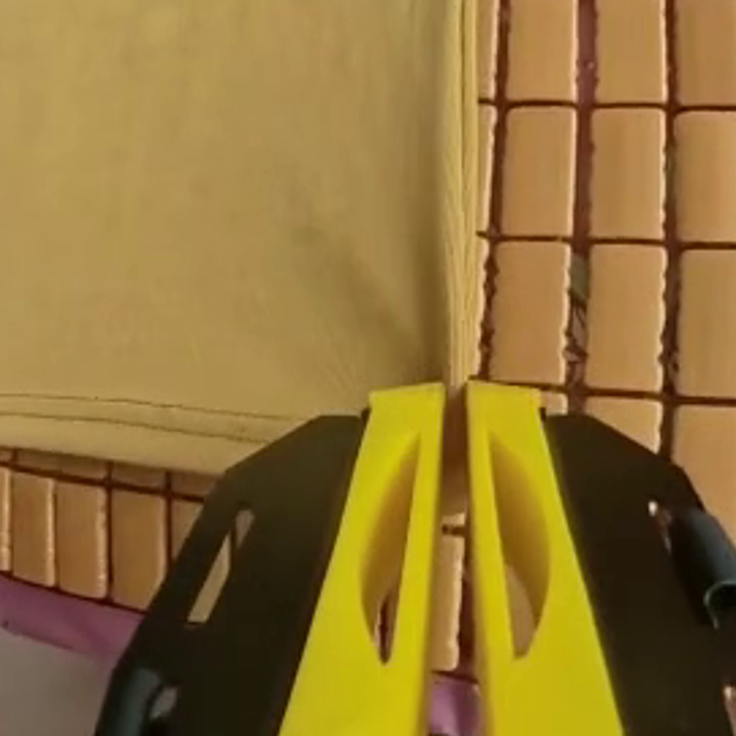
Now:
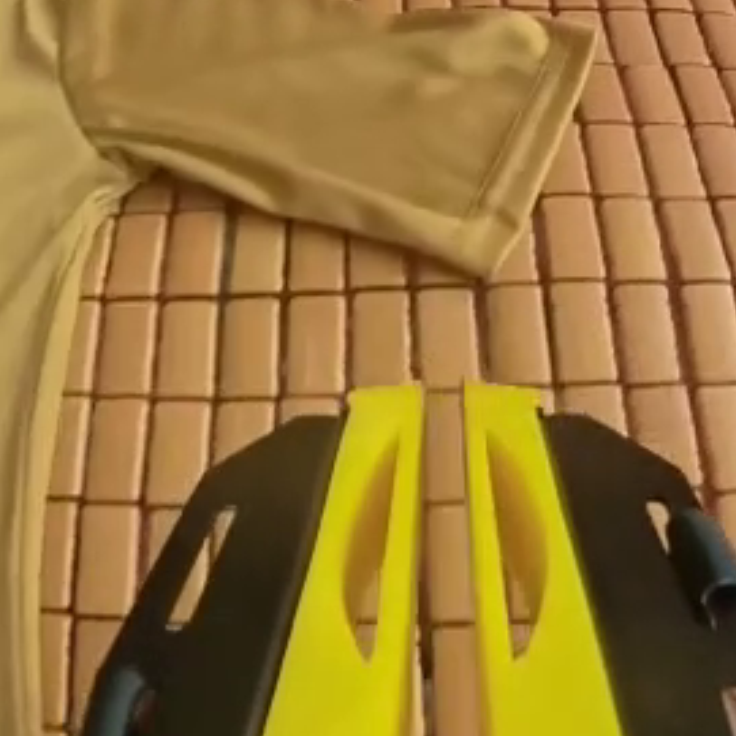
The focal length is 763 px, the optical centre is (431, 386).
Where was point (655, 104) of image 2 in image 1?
out of view
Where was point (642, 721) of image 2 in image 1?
on the gripper
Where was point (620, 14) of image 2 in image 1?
out of view
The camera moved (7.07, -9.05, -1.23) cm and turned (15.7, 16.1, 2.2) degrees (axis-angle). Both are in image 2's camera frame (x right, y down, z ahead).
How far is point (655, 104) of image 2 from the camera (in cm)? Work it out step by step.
Match in image 1: out of view, so can't triangulate
Depth ≈ 28.9 cm
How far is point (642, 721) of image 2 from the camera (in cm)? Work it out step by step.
Match in image 1: it moves with the camera, so can't triangulate
Depth ≈ 6.7 cm
